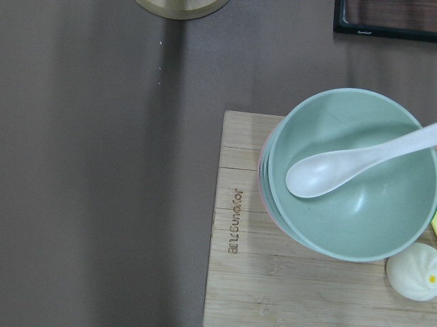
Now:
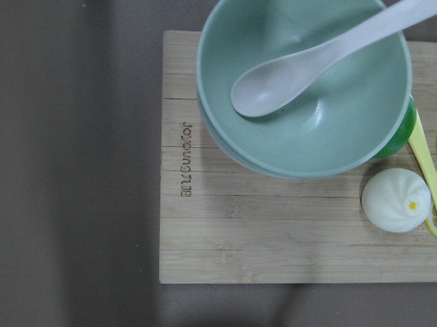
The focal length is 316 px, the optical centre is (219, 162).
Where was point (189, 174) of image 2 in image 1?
[237, 234]
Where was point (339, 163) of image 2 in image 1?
[378, 250]
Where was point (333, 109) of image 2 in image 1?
[370, 195]
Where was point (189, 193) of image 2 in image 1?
[235, 251]
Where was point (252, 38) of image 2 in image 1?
[306, 133]
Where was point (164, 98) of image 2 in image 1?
[221, 167]
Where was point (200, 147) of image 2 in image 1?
[248, 211]
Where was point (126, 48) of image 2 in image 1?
[191, 122]
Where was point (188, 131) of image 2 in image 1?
[239, 197]
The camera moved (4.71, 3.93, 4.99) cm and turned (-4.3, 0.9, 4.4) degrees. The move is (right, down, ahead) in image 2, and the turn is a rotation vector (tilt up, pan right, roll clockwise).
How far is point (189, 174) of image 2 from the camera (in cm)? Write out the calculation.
In image 1: (237, 234)
Lens distortion: small
Corrected for the turn = (237, 234) rotated by (4.3, -0.9, -4.4) degrees = (236, 208)
Disparity in x = 236 - 189 = 47 px
Pixels from centre = 236 - 219 = 17 px
Depth = (focal length × move right - pixels from centre × move ahead) / disparity = (316 × 4.71 - 17 × 4.99) / 47 = (1488.36 - 84.83) / 47 = 1403.53 / 47 = 29.9 cm
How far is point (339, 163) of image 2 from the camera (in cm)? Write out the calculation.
In image 1: (378, 250)
Lens distortion: small
Corrected for the turn = (378, 250) rotated by (4.3, -0.9, -4.4) degrees = (375, 212)
Disparity in y = 212 - 163 = 49 px
Pixels from centre = 212 - 162 = 50 px
Depth = (focal length × move down - pixels from centre × move ahead) / disparity = (316 × 3.93 - 50 × 4.99) / 49 = (1241.88 - 249.5) / 49 = 992.38 / 49 = 20.3 cm
